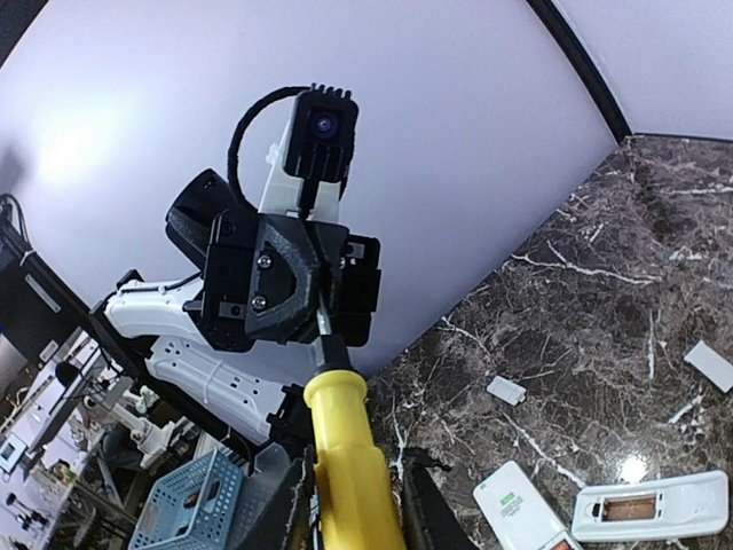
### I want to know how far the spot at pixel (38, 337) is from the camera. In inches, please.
~25.8 inches

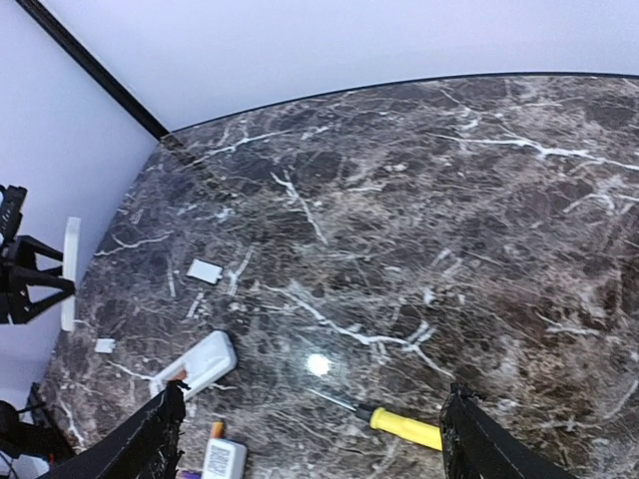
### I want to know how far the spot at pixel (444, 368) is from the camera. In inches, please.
~10.0 inches

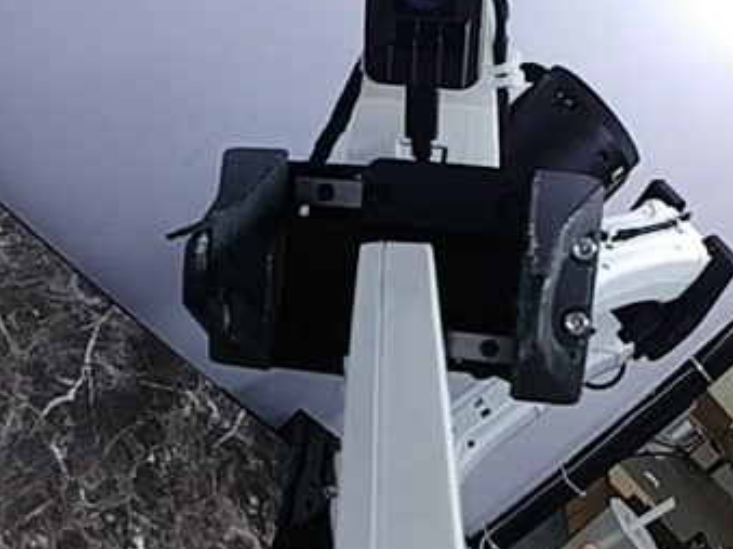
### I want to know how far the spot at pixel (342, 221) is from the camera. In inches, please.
~9.2 inches

